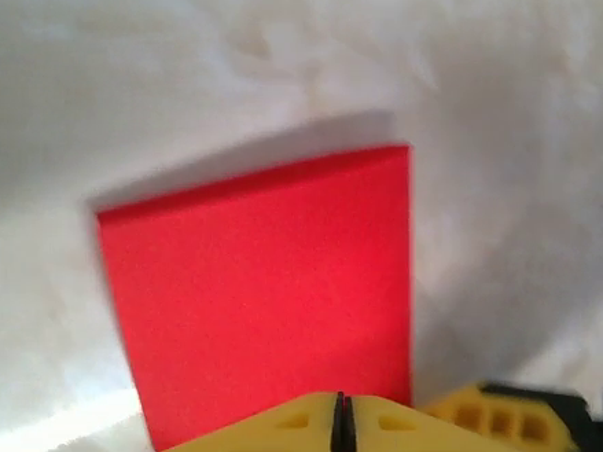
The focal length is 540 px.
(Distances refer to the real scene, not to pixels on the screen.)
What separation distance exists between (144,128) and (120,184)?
0.015 m

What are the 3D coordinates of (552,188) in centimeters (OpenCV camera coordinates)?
(11.9, -1.8, 24.8)

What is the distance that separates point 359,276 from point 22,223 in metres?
0.098

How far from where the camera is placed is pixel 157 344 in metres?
0.146

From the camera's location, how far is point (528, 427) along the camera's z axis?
0.191m

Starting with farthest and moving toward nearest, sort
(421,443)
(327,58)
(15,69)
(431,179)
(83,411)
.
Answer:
1. (431,179)
2. (327,58)
3. (83,411)
4. (15,69)
5. (421,443)

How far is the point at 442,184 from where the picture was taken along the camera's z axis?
203 millimetres

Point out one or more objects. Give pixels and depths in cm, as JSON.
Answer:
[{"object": "red paper", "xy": [260, 282], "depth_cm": 15.7}]

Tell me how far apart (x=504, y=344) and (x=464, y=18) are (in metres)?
0.149

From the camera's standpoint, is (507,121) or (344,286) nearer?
(344,286)

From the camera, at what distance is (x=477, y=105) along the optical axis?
0.205 metres

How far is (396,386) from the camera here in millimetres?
203

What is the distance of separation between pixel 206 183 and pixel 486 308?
0.148 metres

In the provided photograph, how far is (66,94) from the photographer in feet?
0.411

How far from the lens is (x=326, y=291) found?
171mm

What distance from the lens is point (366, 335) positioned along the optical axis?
0.613 feet

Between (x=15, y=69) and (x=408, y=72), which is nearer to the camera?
(x=15, y=69)

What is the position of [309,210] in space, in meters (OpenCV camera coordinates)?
(0.003, -0.004, 0.159)
